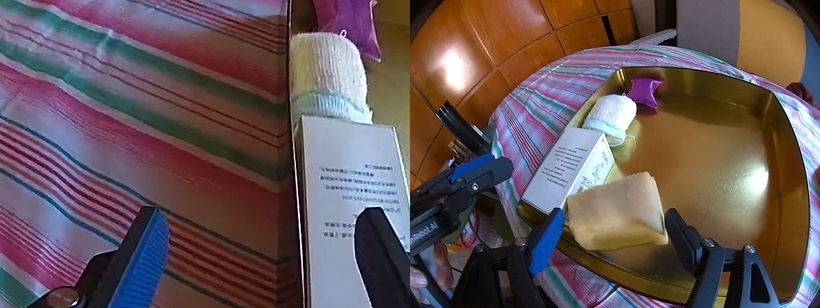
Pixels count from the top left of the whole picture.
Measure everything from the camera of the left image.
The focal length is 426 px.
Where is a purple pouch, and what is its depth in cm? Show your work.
Position in the image: (348, 19)
Edges: (315, 27), (374, 20)
Size in the image = sqrt((374 - 315)**2 + (27 - 20)**2) = 59 px
True size ~ 4.4 cm
Depth = focal length * true size / size in the image = 426 * 4.4 / 59 = 31.8 cm
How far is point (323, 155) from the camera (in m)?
0.19
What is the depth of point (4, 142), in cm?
22.8
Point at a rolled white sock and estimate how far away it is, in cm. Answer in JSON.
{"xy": [330, 76], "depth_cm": 23.6}
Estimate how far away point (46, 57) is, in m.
0.28
